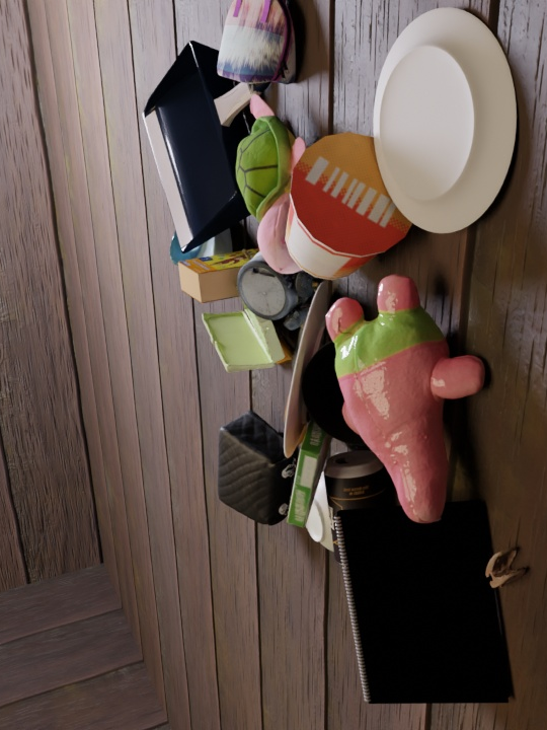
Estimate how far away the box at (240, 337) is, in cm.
129.1
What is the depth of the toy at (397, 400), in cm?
90.4
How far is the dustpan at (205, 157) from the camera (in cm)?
126.3
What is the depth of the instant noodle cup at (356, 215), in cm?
94.0
